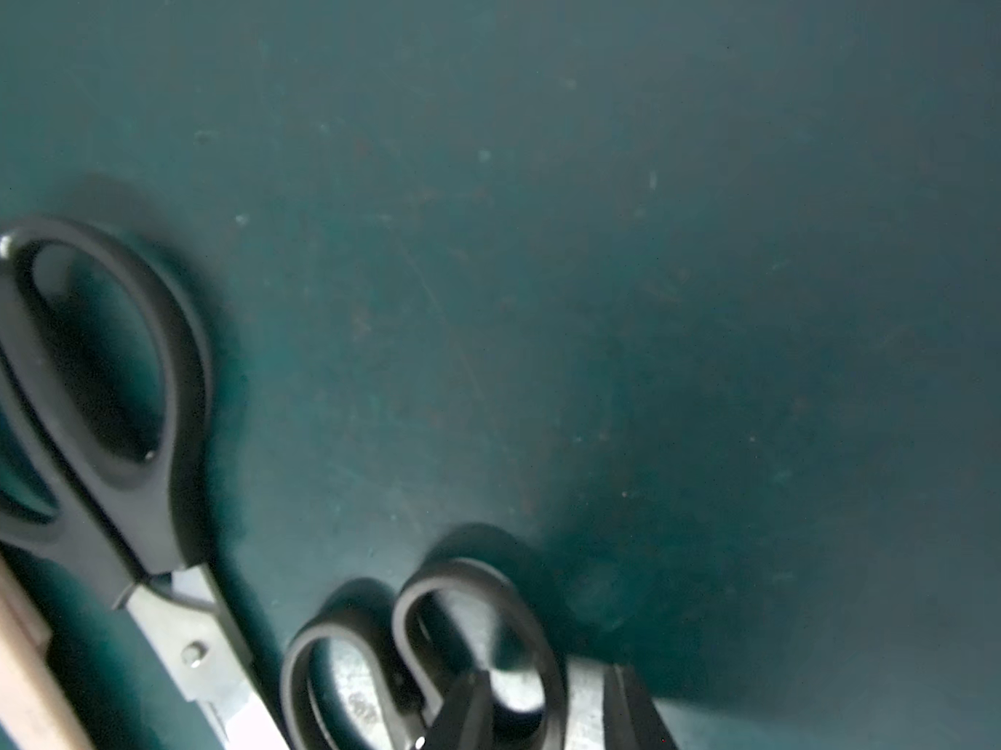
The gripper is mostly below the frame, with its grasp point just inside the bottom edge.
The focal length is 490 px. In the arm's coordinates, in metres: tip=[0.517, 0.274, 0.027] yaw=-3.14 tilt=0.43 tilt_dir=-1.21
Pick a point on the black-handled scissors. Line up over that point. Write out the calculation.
Black-handled scissors: pixel (409, 673)
Going straight down, the gripper lands at: (531, 693)
Offset right in the picture ≈ -0.026 m
Offset up in the picture ≈ 0.002 m
Picture right, in the arm's axes = (cos(yaw), sin(yaw)) = (cos(-3.14), sin(-3.14)) = (-1.000, -0.002)
Picture up, in the arm's axes = (-sin(yaw), cos(yaw)) = (0.002, -1.000)
Move = offset right × picture right + offset up × picture up = -0.026 × (-1.000, -0.002) + 0.002 × (0.002, -1.000) = (0.026, -0.002) m
Target = tip + move = (0.517, 0.274) + (0.026, -0.002) = (0.543, 0.272) m
Length of the move = √(0.026² + (-0.002)²) = 0.026 m
Lined up to begin with (within 0.02 m)? 0.026 ≥ 0.02, so no
